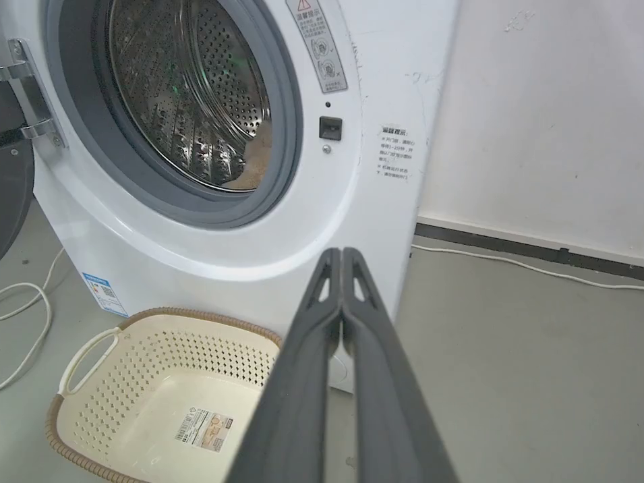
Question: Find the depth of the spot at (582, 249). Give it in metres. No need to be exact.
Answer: 0.81 m

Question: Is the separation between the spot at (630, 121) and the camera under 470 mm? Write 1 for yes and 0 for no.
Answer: 0

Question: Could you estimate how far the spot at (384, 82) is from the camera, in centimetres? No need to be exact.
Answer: 26 cm

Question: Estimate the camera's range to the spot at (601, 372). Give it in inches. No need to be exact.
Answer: 25 in

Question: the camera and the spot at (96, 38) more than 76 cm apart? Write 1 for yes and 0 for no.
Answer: 0

